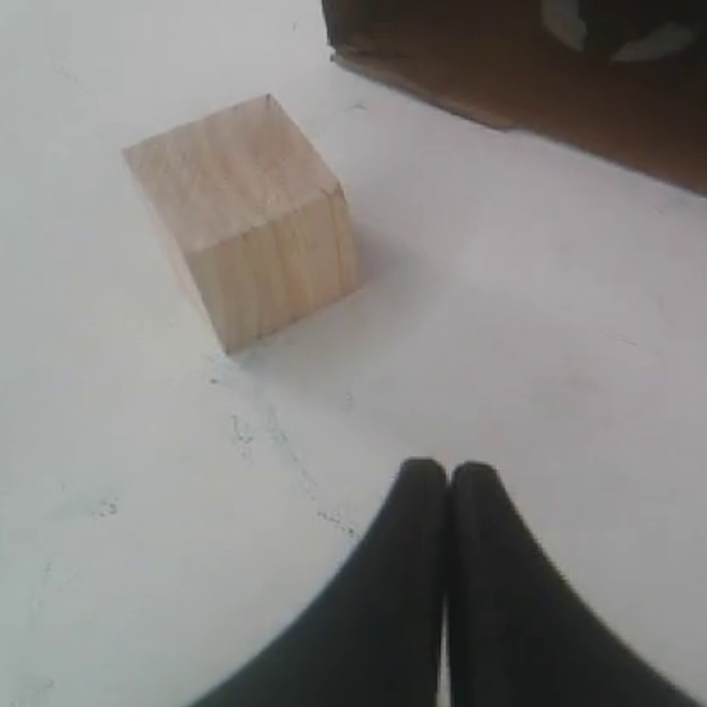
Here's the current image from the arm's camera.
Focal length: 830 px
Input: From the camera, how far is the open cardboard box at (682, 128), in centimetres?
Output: ~39.9 cm
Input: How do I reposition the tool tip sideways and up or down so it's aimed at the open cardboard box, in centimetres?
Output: Right by 11.5 cm and up by 1.0 cm
